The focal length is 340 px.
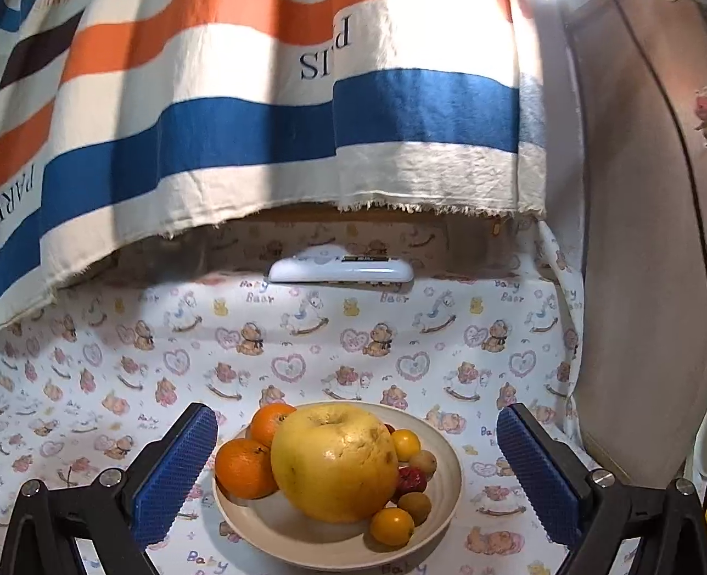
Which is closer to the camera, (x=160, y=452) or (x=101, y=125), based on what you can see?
(x=160, y=452)

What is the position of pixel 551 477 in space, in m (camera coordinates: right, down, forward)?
(0.049, 0.046, 0.063)

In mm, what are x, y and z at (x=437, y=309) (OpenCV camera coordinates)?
(85, 22, 335)

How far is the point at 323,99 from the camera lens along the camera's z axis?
1.071 ft

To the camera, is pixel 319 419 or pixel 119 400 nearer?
pixel 319 419

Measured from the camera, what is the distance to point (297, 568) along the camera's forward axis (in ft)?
0.52

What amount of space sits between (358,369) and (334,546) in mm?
191

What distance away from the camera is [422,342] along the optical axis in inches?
13.58

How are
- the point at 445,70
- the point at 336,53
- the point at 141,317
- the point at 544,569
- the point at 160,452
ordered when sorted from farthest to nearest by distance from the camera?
the point at 141,317 > the point at 336,53 > the point at 445,70 > the point at 544,569 > the point at 160,452

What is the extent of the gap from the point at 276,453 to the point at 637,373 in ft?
1.05

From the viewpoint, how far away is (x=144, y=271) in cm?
35.2

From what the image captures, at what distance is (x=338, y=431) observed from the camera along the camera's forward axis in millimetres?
195

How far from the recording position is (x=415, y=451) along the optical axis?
0.844 ft

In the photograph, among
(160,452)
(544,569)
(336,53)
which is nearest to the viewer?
(160,452)

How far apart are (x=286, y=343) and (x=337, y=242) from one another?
161 mm

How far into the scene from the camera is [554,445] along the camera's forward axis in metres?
0.07

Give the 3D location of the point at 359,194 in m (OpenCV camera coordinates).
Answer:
(0.005, -0.077, 0.271)

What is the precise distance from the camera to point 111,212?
259mm

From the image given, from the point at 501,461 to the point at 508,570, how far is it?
0.15 metres

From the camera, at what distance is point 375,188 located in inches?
10.32

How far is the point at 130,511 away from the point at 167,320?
318mm

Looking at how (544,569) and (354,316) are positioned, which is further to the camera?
(354,316)

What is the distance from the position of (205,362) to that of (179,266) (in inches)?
4.42
